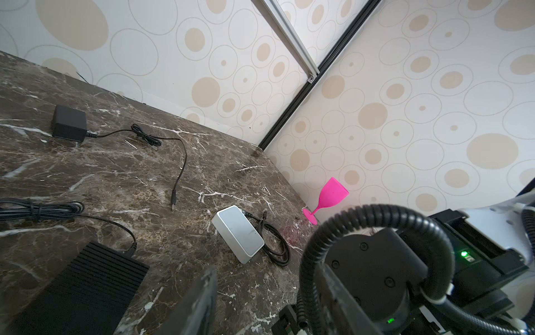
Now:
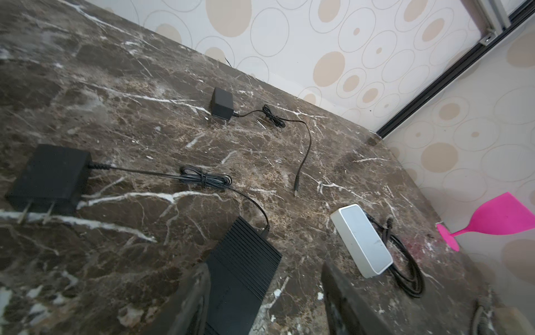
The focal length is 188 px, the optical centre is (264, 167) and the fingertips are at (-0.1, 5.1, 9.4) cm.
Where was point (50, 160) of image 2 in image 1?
out of view
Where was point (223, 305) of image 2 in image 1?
out of view
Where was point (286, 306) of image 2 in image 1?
[159, 315]
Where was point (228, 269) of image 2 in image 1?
[71, 300]
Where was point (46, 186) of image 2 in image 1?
out of view
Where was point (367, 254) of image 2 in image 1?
[243, 244]
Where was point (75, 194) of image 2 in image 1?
out of view
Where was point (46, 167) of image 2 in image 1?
out of view
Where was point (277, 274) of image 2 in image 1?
[149, 288]
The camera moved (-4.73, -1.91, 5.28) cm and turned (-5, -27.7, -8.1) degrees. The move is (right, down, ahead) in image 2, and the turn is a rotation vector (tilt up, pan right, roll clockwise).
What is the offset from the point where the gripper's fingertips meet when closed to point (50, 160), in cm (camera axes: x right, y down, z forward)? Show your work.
In image 1: out of view, so can't triangulate
Depth by eye ≈ 15.9 cm
Right of the camera ≈ -18.3 cm
Down from the camera ≈ -0.5 cm
Offset = (right, down, depth) - fingertips = (-18.3, -0.5, 15.9) - (-0.1, 5.1, 9.4) = (-18.2, -5.6, 6.5) cm
Between the fingers? no
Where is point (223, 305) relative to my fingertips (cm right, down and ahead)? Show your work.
In image 1: out of view, so can't triangulate
Depth by eye ≈ 16.1 cm
Right of the camera ≈ -3.6 cm
Down from the camera ≈ 11.1 cm
Offset = (right, down, depth) - fingertips = (-3.6, 11.1, 16.1) - (-0.1, 5.1, 9.4) = (-3.5, 6.0, 6.7) cm
Between the fingers? no
